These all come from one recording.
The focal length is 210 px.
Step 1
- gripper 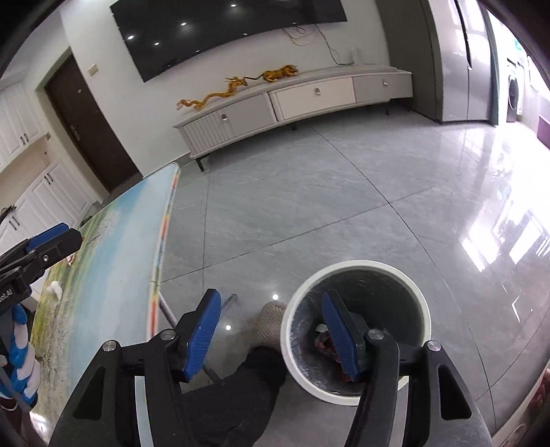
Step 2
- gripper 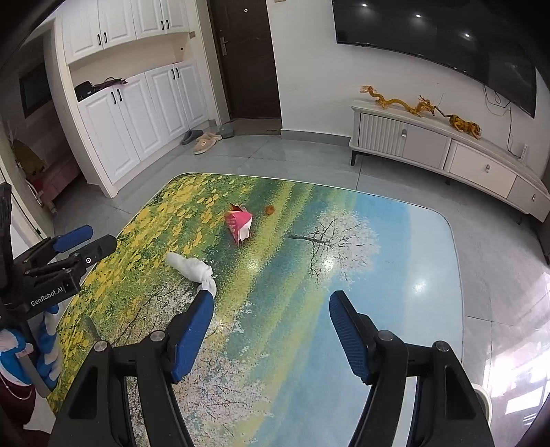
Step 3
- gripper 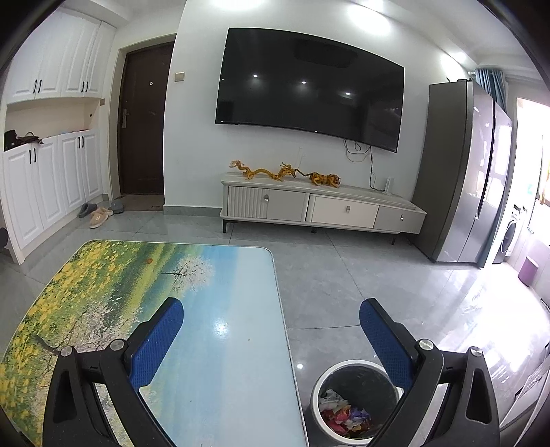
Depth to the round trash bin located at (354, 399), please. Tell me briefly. Somewhere near 0.474 m.
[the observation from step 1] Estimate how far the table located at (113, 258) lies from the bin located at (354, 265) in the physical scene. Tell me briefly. I get 0.409 m.
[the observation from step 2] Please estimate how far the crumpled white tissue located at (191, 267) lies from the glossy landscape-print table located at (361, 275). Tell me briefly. That's roughly 0.203 m.
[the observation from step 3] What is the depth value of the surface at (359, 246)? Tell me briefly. The camera is 1.635 m from the surface at (359, 246).
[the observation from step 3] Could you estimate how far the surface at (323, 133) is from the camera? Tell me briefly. 1.493 m, roughly.
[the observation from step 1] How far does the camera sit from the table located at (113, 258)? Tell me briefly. Looks like 0.261 m.
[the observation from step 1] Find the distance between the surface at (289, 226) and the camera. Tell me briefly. Its depth is about 0.837 m.
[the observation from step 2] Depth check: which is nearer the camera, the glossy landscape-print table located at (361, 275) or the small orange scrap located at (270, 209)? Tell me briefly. The glossy landscape-print table, by the look of it.
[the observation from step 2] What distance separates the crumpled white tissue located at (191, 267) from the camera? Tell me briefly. That's 0.241 m.
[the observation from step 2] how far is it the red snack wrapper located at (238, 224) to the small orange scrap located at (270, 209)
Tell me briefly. It comes to 0.067 m.
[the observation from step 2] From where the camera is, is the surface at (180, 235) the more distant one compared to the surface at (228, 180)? nope
